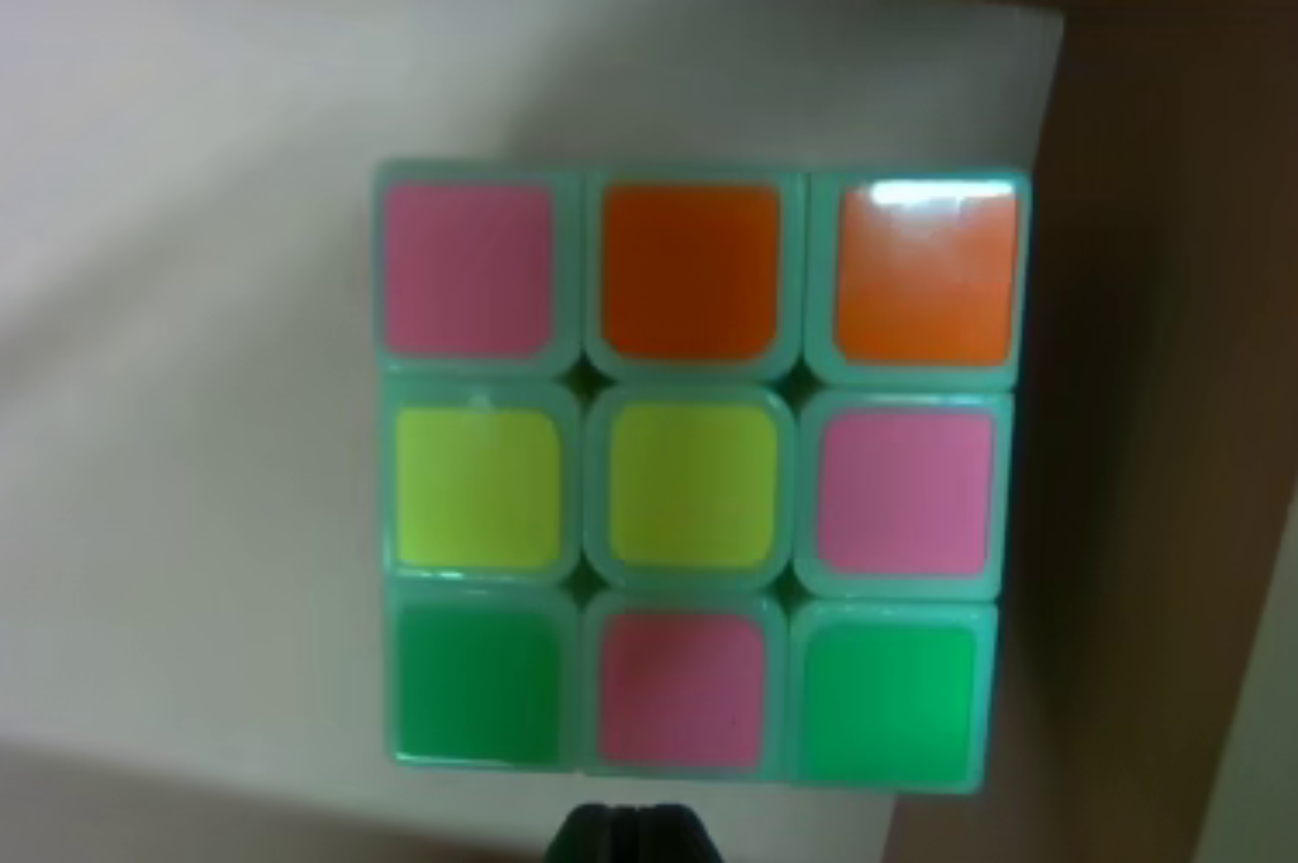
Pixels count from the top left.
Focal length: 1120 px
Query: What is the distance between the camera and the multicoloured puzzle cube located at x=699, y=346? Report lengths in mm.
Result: 94 mm
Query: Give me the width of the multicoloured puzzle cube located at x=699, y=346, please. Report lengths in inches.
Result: 2.1 in
